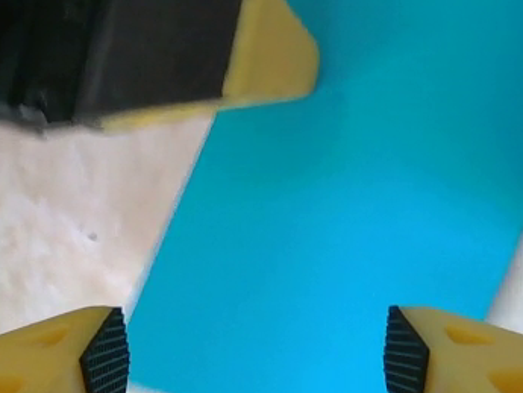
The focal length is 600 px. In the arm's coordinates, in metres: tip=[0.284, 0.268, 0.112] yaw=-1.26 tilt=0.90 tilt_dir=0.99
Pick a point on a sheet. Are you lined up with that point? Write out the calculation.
Sheet: pixel (435, 120)
Going straight down, the gripper lands at: (469, 288)
Error right in the picture ≈ -0.004 m
Error up in the picture ≈ 0.049 m
Picture right, in the arm's axes = (cos(yaw), sin(yaw)) = (cos(-1.26), sin(-1.26)) = (0.306, -0.952)
Picture up, in the arm's axes = (-sin(yaw), cos(yaw)) = (0.952, 0.306)
Move = error right × picture right + error up × picture up = -0.004 × (0.306, -0.952) + 0.049 × (0.952, 0.306) = (0.045, 0.019) m
Goal = tip + move = (0.284, 0.268) + (0.045, 0.019) = (0.329, 0.287) m
Length of the move = √(0.045² + 0.019²) = 0.049 m
Lined up (within 0.02 m)? 0.049 ≥ 0.02, so no
